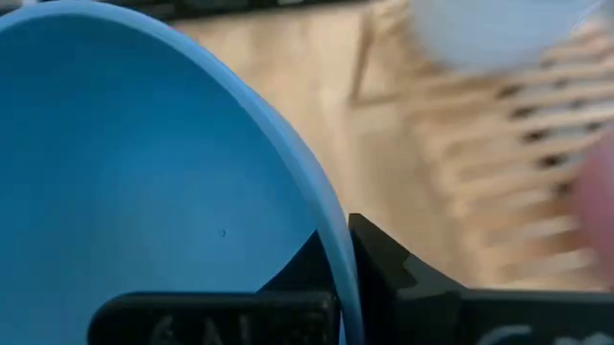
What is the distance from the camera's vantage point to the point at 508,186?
0.249 m

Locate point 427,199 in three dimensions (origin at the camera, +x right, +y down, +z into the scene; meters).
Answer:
(0.164, 0.038, 0.423)

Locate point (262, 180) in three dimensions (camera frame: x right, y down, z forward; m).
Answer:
(-0.016, 0.003, 0.112)

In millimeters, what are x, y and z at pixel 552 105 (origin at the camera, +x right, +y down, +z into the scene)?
(229, -62, 286)

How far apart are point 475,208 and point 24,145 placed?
274 millimetres

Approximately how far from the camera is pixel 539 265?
0.726 feet

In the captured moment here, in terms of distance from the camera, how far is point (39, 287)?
13.4 cm

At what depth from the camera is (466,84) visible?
11.72 inches

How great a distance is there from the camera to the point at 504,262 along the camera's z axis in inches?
8.76

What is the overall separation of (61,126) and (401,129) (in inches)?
16.93

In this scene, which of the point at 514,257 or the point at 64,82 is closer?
the point at 64,82

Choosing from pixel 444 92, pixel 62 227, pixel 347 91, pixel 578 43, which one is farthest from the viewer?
pixel 347 91

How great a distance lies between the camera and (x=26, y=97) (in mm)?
115

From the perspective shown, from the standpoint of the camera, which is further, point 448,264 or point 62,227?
point 448,264

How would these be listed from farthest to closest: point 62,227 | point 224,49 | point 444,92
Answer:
point 224,49 → point 444,92 → point 62,227

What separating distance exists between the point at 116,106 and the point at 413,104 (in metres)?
0.246

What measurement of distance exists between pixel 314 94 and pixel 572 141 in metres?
0.341

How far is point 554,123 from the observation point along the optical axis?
0.276 m

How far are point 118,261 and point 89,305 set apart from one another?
0.023m

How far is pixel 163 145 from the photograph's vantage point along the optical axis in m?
0.123

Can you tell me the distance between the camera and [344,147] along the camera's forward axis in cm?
46.2

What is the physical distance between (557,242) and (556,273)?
0.078ft
